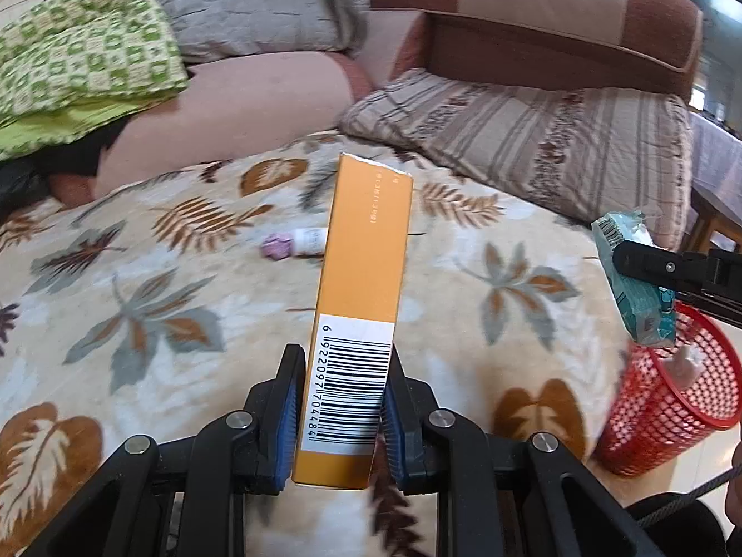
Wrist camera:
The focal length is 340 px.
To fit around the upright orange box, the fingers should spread 0.9 in.
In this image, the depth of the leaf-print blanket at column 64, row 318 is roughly 10.2 in.
